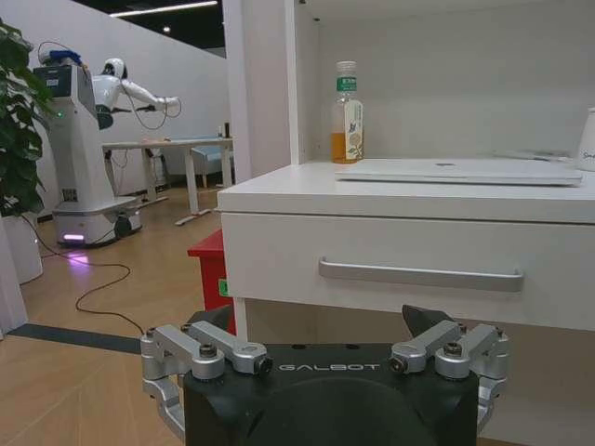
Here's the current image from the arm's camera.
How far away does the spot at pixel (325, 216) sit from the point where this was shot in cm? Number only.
41
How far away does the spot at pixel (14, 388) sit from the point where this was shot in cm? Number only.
114
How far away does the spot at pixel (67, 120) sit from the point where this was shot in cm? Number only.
233
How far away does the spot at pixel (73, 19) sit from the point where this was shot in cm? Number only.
344
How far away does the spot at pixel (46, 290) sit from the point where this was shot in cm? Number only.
186
